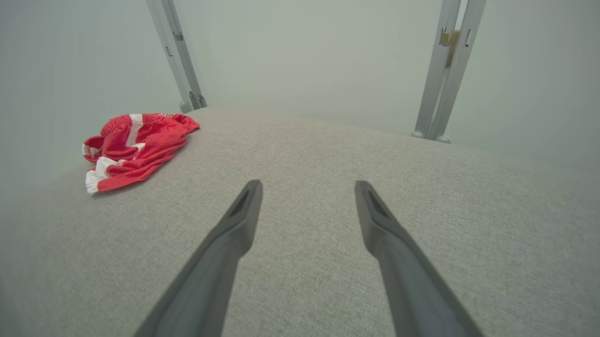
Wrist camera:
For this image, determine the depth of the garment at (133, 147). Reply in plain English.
The depth is 35.5 cm.
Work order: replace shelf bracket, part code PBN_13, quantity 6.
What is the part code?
The part code is PBN_13.
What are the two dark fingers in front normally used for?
Gripping and picking up objects
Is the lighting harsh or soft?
Soft and even
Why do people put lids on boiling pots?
A lid keeps the heat in so the water boils faster.
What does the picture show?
A crumpled red and white cloth lies on a plain grey surface in front of two gripper fingers, with pale walls and metal posts behind.
